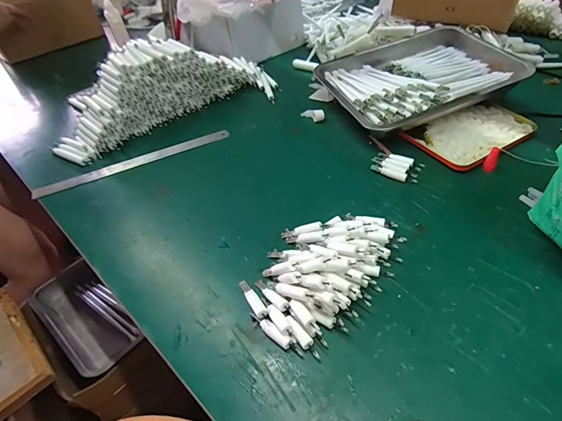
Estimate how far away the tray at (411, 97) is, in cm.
70.9
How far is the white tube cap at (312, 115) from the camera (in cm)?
70.5
